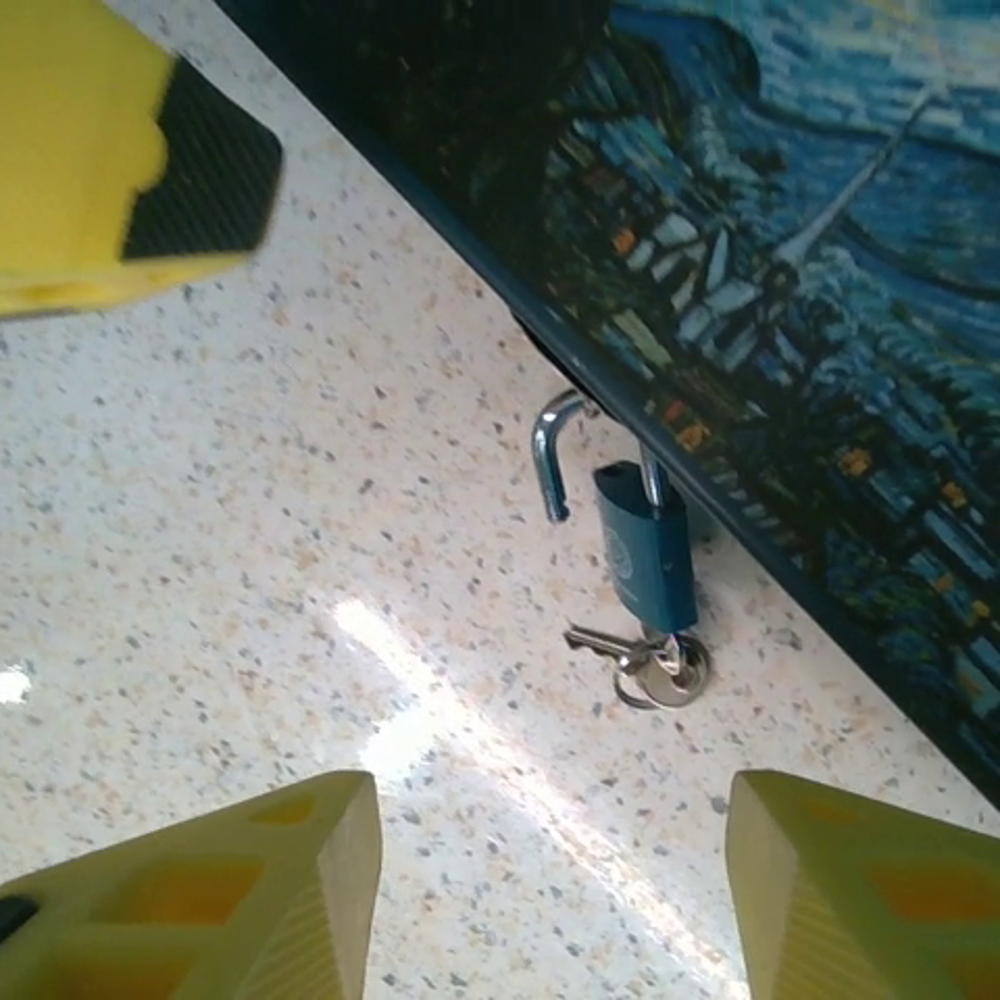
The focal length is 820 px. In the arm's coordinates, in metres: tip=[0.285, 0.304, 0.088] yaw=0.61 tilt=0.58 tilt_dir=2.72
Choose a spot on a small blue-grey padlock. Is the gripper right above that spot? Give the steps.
Small blue-grey padlock: at (646, 536)
Spot straight below the gripper: (672, 688)
Offset right in the image ≈ 0.000 m
Offset up in the image ≈ 0.032 m
Image right, in the arm's axes = (cos(yaw), sin(yaw)) = (cos(0.61), sin(0.61)) = (0.820, 0.573)
Image up, in the arm's axes = (-sin(yaw), cos(yaw)) = (-0.573, 0.820)
Move = offset right · image right + offset up · image up = 0.000 · (0.820, 0.573) + 0.032 · (-0.573, 0.820) = (-0.018, 0.026) m
New position = tip + move = (0.285, 0.304) + (-0.018, 0.026) = (0.267, 0.330) m
Length of the move = √((-0.018)² + 0.026²) = 0.032 m
Lined up (within 0.02 m)? 0.032 ≥ 0.02, so no
